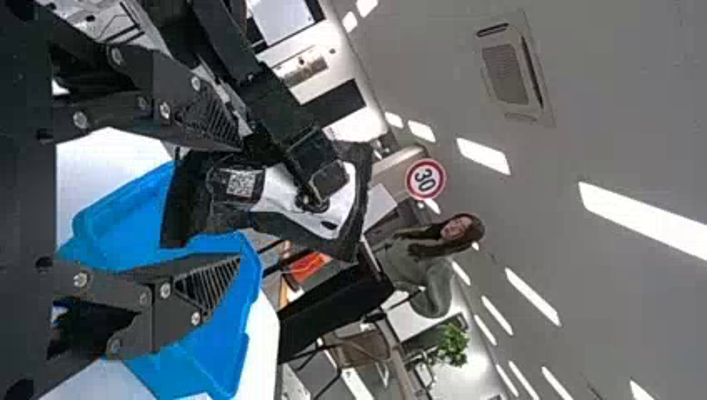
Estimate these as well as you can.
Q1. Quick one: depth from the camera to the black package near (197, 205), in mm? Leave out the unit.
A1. 212

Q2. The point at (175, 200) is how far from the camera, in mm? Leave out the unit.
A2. 213

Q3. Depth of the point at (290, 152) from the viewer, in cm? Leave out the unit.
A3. 20.6

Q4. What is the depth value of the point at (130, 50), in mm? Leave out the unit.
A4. 118

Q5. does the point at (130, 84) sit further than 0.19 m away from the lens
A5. no

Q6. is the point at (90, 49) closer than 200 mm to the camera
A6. yes

